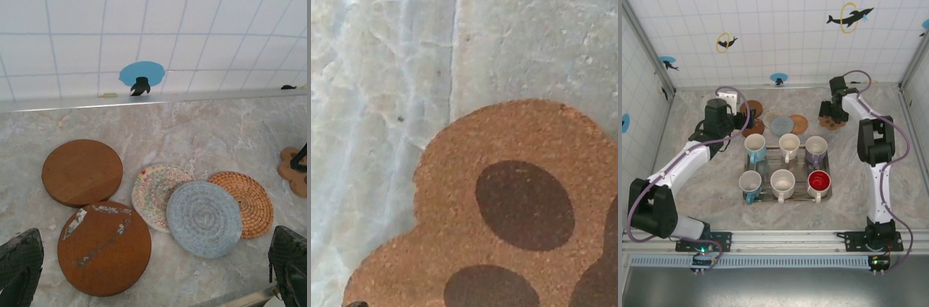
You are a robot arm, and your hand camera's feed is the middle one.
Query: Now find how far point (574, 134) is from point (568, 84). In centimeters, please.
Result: 1.4 cm
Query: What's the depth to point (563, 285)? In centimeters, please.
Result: 9.9 cm
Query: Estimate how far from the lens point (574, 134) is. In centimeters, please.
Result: 9.7 cm
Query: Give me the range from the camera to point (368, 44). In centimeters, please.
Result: 11.9 cm
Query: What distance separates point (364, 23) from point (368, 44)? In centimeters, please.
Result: 0.6 cm
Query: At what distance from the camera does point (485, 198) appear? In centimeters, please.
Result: 10.4 cm
